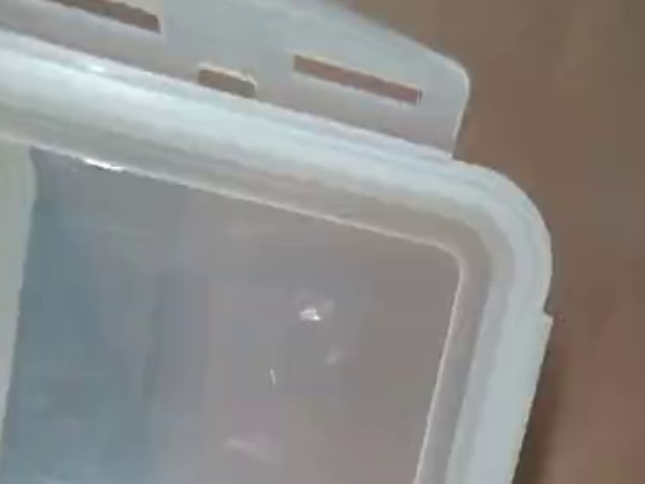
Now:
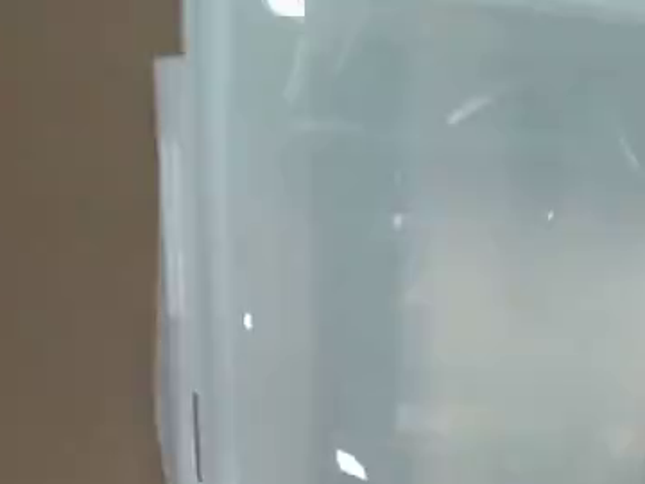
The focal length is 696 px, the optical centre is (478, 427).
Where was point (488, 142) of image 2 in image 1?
out of view
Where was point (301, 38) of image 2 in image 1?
out of view
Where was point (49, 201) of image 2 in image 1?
out of view
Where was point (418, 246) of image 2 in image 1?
out of view
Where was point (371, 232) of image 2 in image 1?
out of view
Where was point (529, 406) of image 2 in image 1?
out of view
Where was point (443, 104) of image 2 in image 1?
out of view
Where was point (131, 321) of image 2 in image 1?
out of view
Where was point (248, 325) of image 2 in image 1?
out of view
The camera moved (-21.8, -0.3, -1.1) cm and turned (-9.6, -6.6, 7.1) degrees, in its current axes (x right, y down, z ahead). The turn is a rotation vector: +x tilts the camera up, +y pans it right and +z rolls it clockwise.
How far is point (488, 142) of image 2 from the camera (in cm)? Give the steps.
Match in image 1: out of view, so can't triangulate
Depth by eye ≈ 23.5 cm
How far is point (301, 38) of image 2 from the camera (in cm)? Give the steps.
Match in image 1: out of view, so can't triangulate
Depth by eye ≈ 22.4 cm
